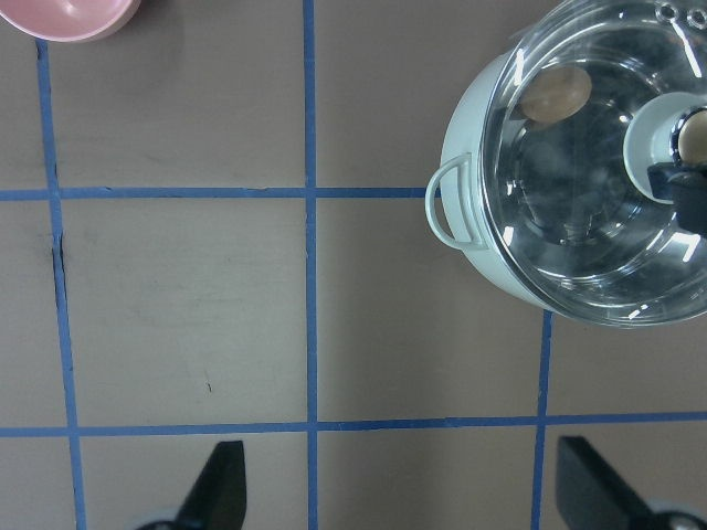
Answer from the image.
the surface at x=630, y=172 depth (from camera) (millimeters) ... 336
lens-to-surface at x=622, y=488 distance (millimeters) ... 115
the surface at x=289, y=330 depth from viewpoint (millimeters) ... 512
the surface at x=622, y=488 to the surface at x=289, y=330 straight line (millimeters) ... 417
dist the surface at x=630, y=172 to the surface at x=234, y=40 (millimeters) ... 352
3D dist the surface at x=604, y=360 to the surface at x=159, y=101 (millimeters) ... 511
